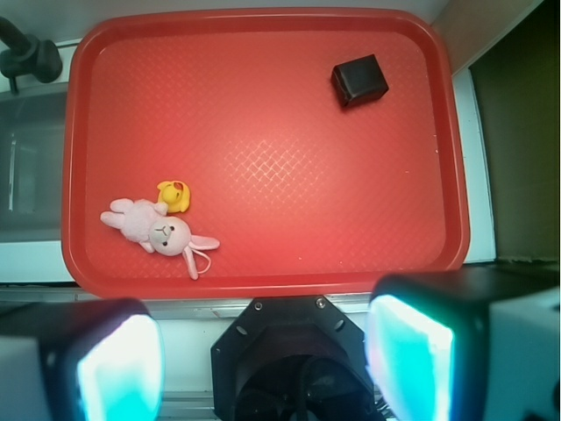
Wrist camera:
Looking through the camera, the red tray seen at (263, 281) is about 281mm away.
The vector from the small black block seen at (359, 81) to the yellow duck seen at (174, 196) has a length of 221mm.
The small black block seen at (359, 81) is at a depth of 295mm.
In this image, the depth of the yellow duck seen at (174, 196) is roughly 272mm.
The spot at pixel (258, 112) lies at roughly 306mm from the camera.
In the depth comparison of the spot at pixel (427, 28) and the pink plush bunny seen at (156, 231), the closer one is the pink plush bunny seen at (156, 231).
